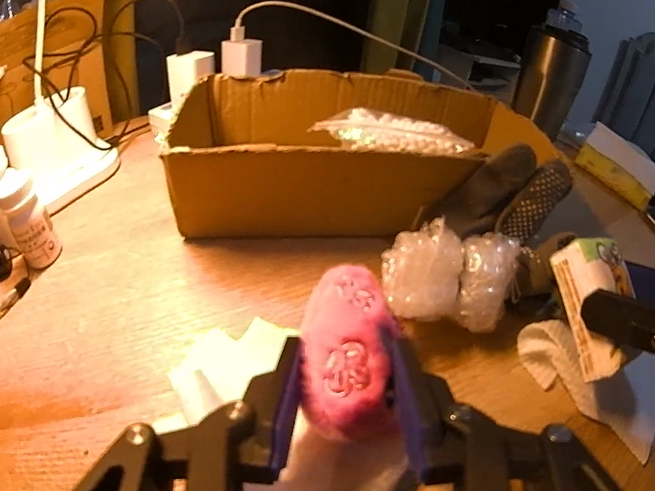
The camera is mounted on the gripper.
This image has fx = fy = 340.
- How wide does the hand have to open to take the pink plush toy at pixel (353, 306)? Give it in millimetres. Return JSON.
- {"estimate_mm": 29}
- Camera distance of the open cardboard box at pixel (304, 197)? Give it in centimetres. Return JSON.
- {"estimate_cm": 17.3}
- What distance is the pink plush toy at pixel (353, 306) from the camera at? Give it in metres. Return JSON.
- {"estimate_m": 0.122}
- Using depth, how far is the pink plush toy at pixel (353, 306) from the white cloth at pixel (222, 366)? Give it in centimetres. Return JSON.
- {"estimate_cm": 6.6}
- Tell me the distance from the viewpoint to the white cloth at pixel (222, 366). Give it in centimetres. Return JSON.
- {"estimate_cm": 13.7}
